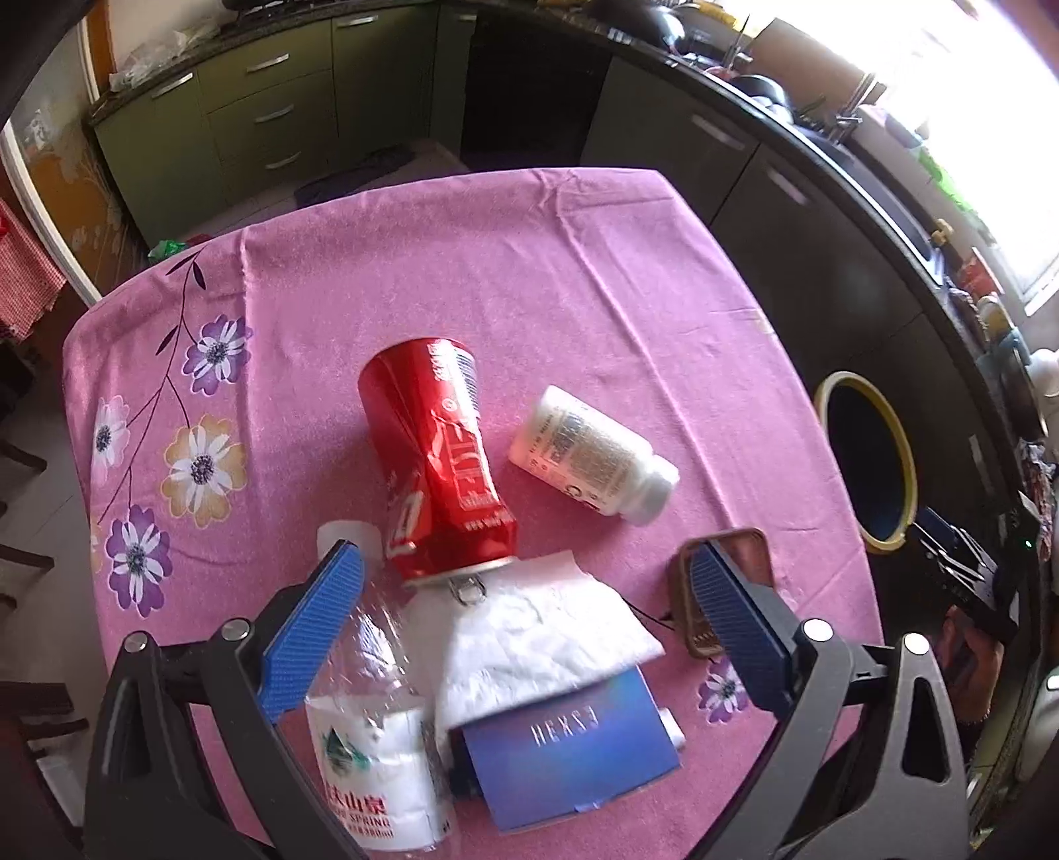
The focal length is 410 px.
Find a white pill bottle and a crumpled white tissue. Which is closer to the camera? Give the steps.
White pill bottle: at (593, 454), depth ≈ 19.4 cm
Crumpled white tissue: at (537, 636), depth ≈ 15.1 cm
Depths: 15.1 < 19.4
Closer to the camera: crumpled white tissue
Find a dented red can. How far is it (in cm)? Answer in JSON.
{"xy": [441, 464], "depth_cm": 15.6}
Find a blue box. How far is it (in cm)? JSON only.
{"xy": [570, 755], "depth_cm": 11.8}
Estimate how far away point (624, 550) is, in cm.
22.3
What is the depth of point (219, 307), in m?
0.233
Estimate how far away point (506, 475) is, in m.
0.228
